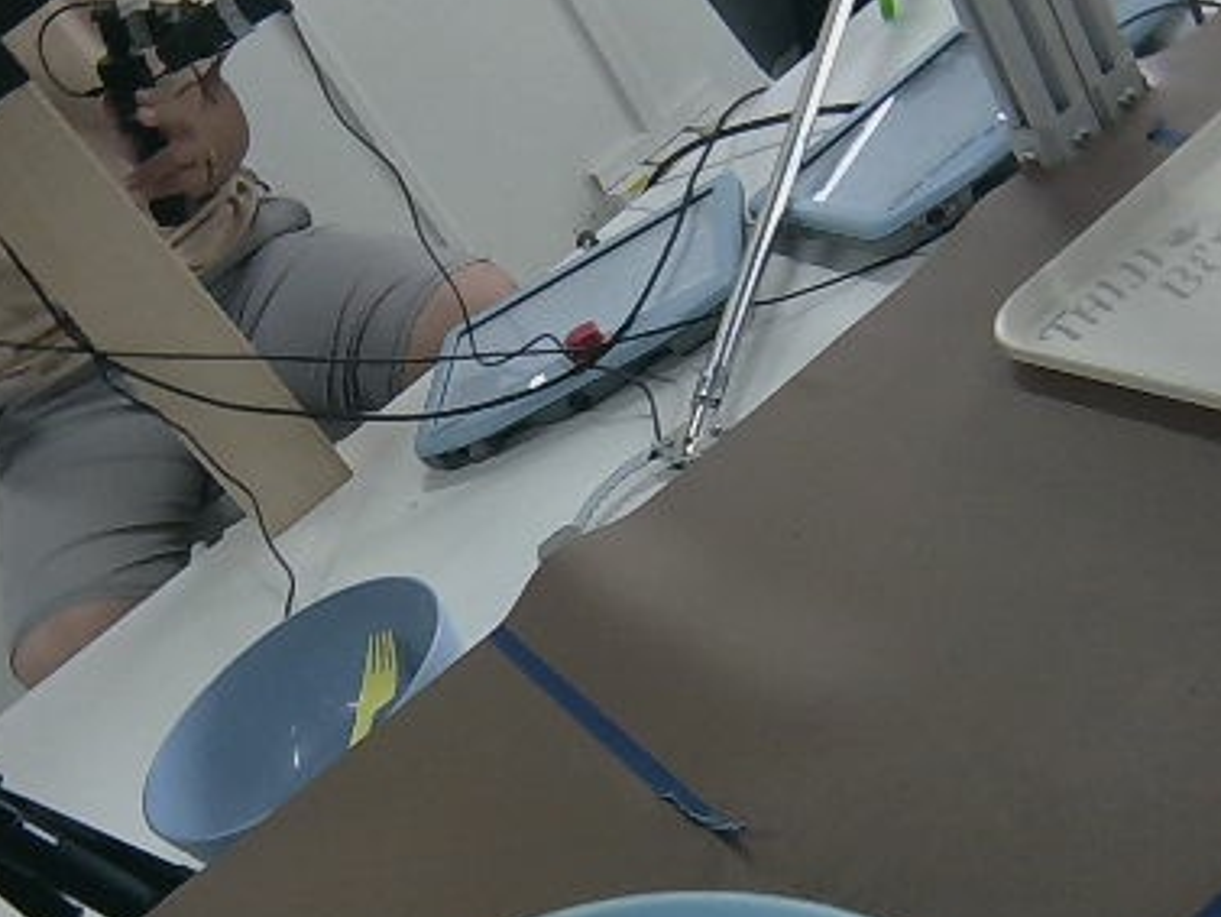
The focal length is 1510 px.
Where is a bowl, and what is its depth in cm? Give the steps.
Location: (270, 720)
Edges: (149, 824), (429, 588)
Apparent size = sqrt((429 - 149)^2 + (824 - 588)^2) = 366 px
Actual size ≈ 19.6 cm
Distance from the camera = focal length * actual size / apparent size = 1510 * 19.6 / 366 = 80.9 cm
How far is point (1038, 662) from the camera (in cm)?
51.0
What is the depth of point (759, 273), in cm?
106.5
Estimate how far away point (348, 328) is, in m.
1.49
